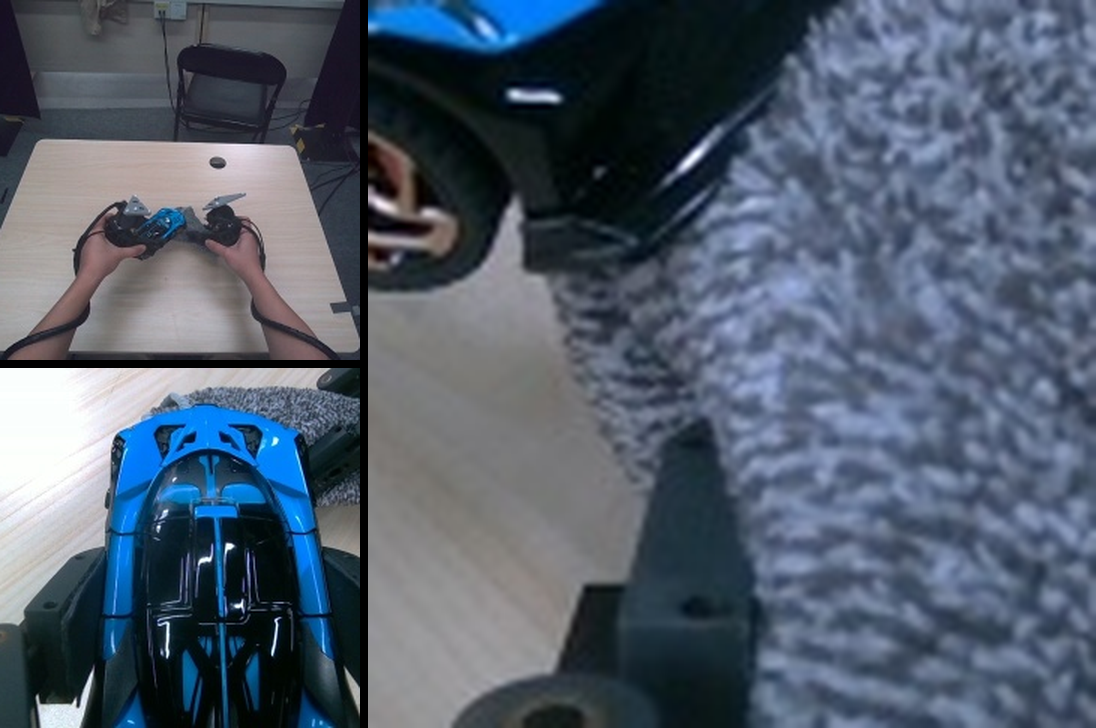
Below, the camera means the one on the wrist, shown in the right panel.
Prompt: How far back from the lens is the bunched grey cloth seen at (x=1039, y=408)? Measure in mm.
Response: 75 millimetres

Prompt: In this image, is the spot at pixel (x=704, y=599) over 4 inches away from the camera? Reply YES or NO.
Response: NO

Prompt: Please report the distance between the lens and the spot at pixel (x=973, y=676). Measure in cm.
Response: 6.8 centimetres

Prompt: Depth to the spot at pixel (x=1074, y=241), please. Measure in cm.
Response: 7.9 centimetres

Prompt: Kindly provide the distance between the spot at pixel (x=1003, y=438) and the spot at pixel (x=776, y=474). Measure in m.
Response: 0.014 metres

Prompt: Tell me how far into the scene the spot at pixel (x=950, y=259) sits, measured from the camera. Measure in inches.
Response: 3.1 inches

